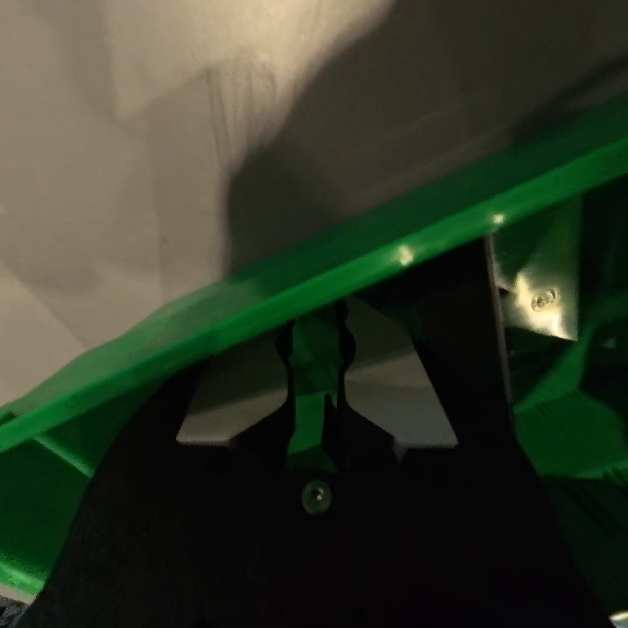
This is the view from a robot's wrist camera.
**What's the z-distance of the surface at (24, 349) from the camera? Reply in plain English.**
Measured from the camera, the surface at (24, 349) is 15.3 cm away.

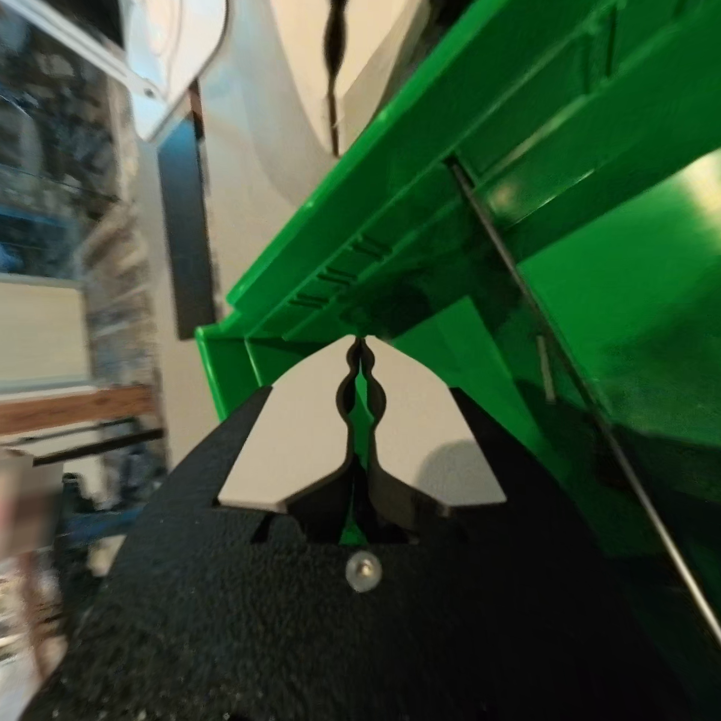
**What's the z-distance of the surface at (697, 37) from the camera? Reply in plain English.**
Measured from the camera, the surface at (697, 37) is 9.3 cm away.

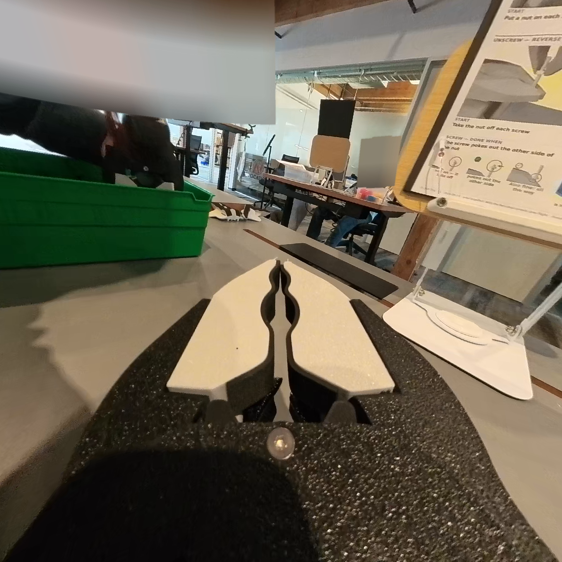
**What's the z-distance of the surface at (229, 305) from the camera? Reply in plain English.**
Measured from the camera, the surface at (229, 305) is 9.2 cm away.

